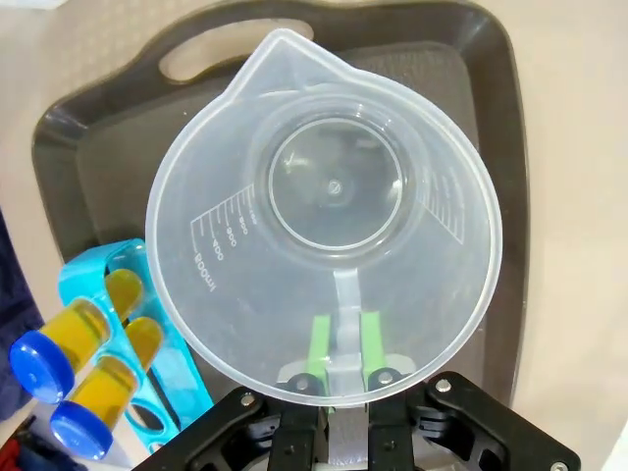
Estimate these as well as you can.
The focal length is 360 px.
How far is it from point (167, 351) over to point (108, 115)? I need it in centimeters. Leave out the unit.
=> 16.4
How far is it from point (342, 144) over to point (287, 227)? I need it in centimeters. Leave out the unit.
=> 5.1
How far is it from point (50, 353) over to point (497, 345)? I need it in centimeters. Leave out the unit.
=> 26.3
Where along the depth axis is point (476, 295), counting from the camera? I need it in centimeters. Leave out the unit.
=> 8.9
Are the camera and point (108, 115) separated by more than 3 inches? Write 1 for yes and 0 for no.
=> 1
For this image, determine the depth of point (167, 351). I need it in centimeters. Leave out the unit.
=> 23.0
